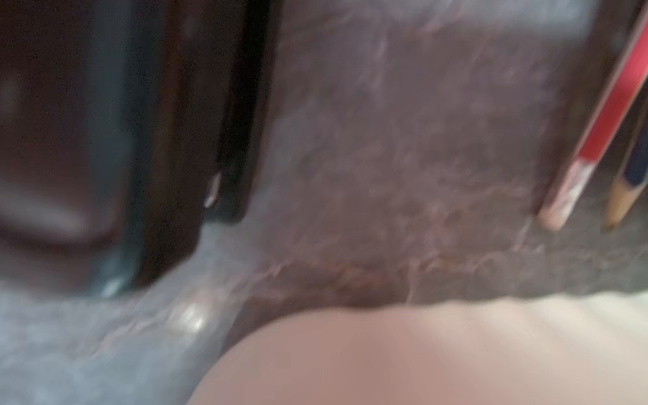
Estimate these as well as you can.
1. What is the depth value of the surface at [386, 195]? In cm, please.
8.9cm
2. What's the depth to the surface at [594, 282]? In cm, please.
9.2cm
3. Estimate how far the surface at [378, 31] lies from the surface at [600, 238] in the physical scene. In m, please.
0.086m
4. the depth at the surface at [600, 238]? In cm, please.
8.8cm
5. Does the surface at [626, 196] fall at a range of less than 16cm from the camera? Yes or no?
Yes
